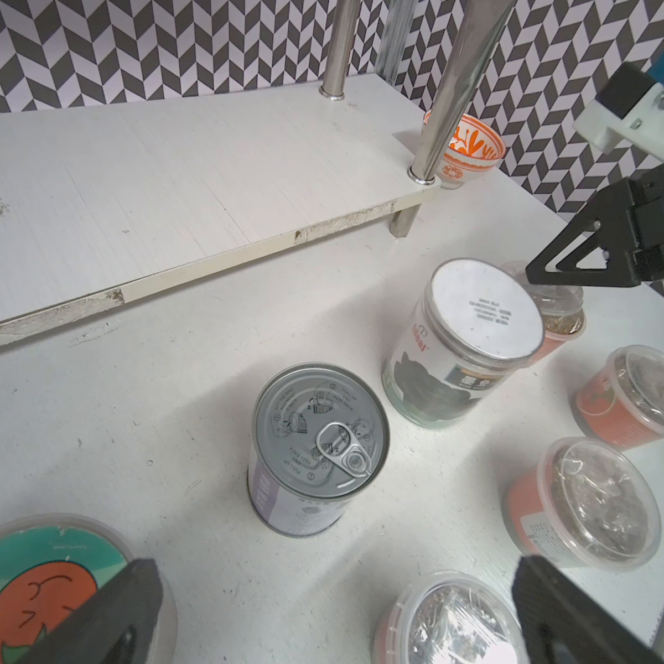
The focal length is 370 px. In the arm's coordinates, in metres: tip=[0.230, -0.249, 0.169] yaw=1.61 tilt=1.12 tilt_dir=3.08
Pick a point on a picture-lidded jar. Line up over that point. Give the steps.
Picture-lidded jar: at (473, 335)
Where the gripper would land: (262, 609)
Gap right in the image ≈ 0.112 m
Gap up in the image ≈ 0.132 m
Image right, in the arm's axes = (cos(yaw), sin(yaw)) = (cos(1.61), sin(1.61)) = (-0.039, 0.999)
Image up, in the arm's axes = (-sin(yaw), cos(yaw)) = (-0.999, -0.039)
Move = gap right × image right + gap up × image up = 0.112 × (-0.039, 0.999) + 0.132 × (-0.999, -0.039) = (-0.136, 0.107) m
Target = tip + move = (0.230, -0.249) + (-0.136, 0.107) = (0.094, -0.142) m
Length of the move = √((-0.136)² + 0.107²) = 0.173 m
Lined up before moving (within 0.02 m)? 0.173 ≥ 0.02, so no
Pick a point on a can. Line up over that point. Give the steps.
Can: at (322, 432)
Where the gripper would land: (262, 609)
Gap right in the image ≈ 0.019 m
Gap up in the image ≈ 0.069 m
Image right, in the arm's axes = (cos(yaw), sin(yaw)) = (cos(1.61), sin(1.61)) = (-0.039, 0.999)
Image up, in the arm's axes = (-sin(yaw), cos(yaw)) = (-0.999, -0.039)
Move = gap right × image right + gap up × image up = 0.019 × (-0.039, 0.999) + 0.069 × (-0.999, -0.039) = (-0.070, 0.016) m
Target = tip + move = (0.230, -0.249) + (-0.070, 0.016) = (0.160, -0.233) m
Length of the move = √((-0.070)² + 0.016²) = 0.072 m
Lined up before moving (within 0.02 m)? 0.072 ≥ 0.02, so no
